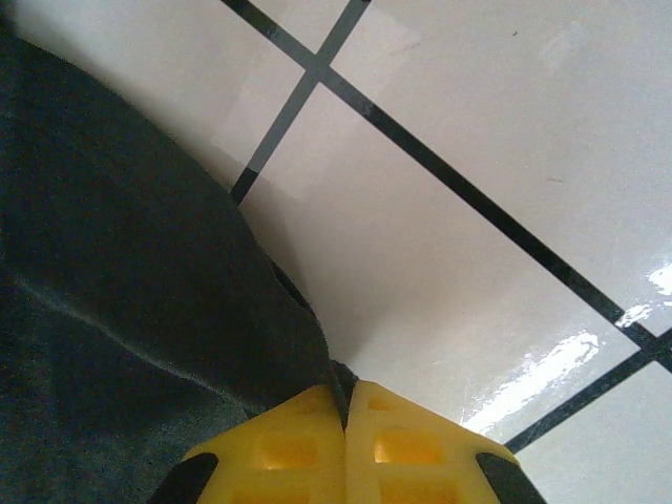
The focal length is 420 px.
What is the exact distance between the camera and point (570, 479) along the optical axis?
10.8 centimetres

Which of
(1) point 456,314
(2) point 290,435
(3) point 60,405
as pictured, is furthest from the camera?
(3) point 60,405

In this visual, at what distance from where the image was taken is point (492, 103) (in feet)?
0.287

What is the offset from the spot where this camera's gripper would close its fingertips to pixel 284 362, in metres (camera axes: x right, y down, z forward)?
(-0.017, -0.004, 0.027)

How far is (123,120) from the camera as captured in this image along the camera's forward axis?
0.115 metres

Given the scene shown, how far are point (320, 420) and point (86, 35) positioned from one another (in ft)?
0.374

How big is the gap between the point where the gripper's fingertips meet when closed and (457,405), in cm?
3.6

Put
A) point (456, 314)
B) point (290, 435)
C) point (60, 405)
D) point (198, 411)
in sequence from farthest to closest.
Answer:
point (60, 405)
point (198, 411)
point (456, 314)
point (290, 435)

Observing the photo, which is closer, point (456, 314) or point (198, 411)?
point (456, 314)

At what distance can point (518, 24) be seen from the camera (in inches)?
3.22

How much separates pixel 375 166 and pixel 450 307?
3.9cm

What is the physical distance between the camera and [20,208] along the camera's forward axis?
0.124 metres

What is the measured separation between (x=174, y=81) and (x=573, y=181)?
0.322ft

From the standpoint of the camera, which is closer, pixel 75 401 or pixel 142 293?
pixel 142 293

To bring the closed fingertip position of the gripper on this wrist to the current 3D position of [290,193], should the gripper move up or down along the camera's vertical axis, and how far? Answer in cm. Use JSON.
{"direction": "up", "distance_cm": 5.0}

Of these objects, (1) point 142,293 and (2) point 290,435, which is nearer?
(2) point 290,435

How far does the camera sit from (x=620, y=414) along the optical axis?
0.326 feet

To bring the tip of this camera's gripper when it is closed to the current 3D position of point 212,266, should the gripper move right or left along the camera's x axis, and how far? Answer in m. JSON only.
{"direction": "left", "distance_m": 0.037}

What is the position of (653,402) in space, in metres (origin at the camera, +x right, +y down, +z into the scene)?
(0.075, 0.034, 0.096)

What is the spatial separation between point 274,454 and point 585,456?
0.276 ft

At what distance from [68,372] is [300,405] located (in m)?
0.120

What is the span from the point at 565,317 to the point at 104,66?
5.27 inches

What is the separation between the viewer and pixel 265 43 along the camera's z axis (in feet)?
0.317

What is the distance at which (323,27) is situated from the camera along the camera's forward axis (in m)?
0.092

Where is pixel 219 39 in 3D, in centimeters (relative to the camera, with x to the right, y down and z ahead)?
(-2.8, -5.2, 9.9)

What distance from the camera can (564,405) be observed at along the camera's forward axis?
103mm

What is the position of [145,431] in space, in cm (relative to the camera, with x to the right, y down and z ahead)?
(-6.9, 6.3, 14.9)
